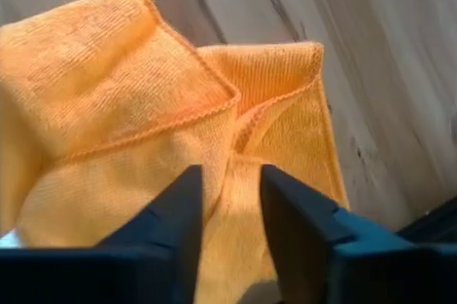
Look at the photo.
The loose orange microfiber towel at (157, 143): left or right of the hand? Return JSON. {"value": "left"}
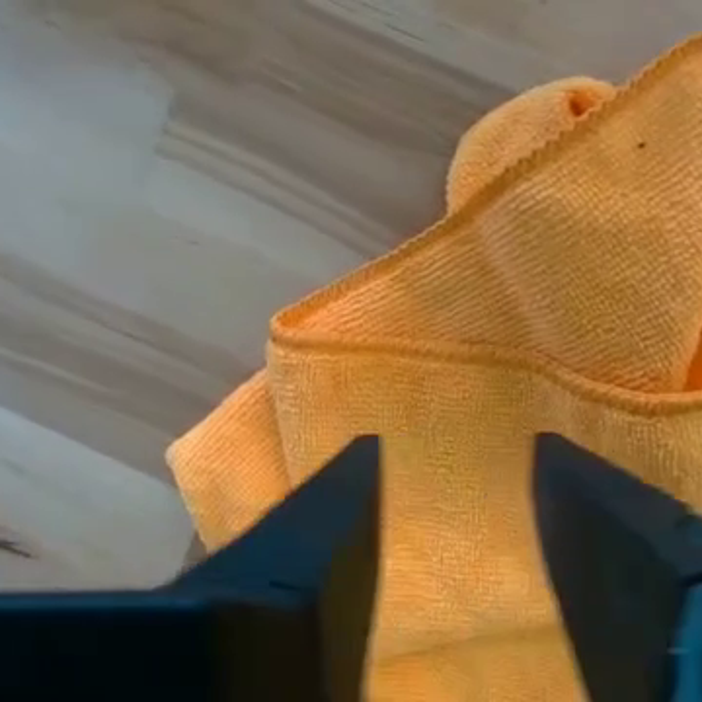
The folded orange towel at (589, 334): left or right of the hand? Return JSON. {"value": "right"}
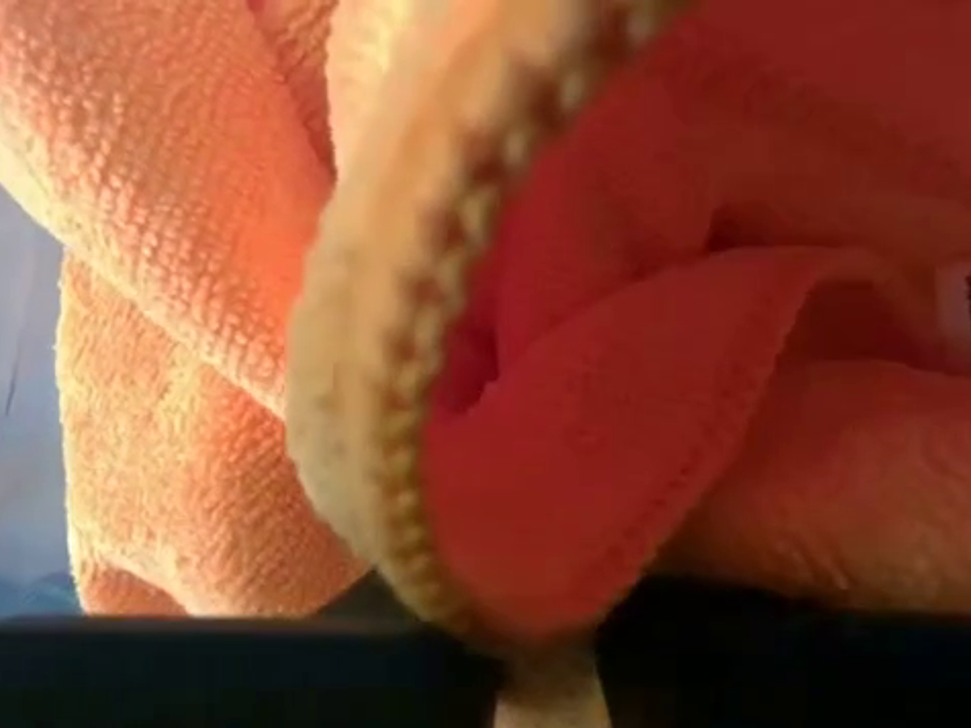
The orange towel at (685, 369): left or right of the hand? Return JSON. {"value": "right"}
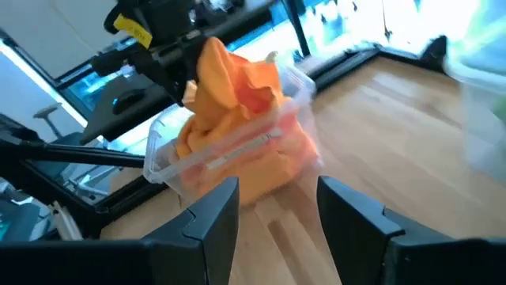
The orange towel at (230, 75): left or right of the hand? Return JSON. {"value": "left"}
